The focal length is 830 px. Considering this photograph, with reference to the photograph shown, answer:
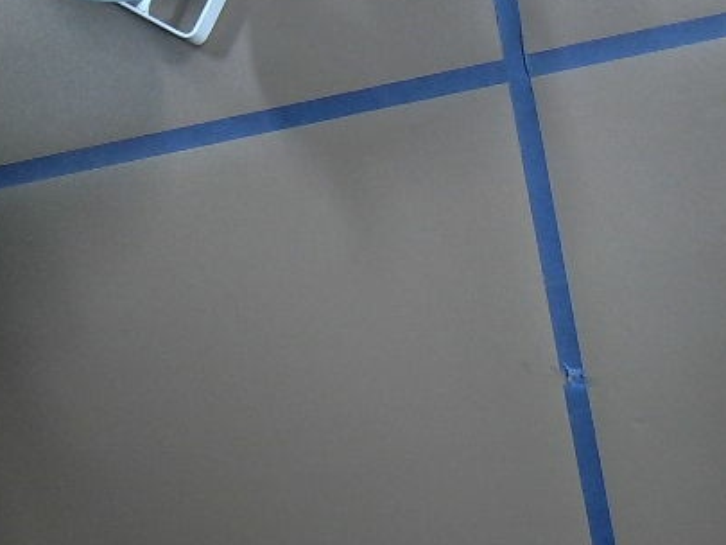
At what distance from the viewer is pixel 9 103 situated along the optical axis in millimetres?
377

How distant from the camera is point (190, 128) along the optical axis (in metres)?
0.368

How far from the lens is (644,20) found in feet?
1.126

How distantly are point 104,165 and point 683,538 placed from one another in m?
0.297

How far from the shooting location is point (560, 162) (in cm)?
34.8

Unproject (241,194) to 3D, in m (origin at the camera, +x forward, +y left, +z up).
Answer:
(0.365, 0.052, 0.034)

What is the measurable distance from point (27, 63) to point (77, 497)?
0.632 ft

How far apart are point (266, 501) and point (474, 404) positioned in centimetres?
10.1

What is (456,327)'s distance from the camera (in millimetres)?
355

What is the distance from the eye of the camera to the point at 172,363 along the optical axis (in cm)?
37.0

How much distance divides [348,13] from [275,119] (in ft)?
0.178

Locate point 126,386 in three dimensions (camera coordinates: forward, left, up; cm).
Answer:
(37.3, 10.4, -5.1)

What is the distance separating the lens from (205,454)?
1.211ft

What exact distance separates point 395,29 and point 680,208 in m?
0.141

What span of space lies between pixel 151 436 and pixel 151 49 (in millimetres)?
169

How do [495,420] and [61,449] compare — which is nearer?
[495,420]

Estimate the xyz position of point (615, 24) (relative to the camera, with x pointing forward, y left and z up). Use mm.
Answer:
(345, -105, 103)

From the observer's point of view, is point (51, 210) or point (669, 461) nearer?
point (669, 461)

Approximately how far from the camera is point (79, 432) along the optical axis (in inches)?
14.80

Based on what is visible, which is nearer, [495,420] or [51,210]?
[495,420]

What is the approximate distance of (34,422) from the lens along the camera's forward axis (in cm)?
37.8
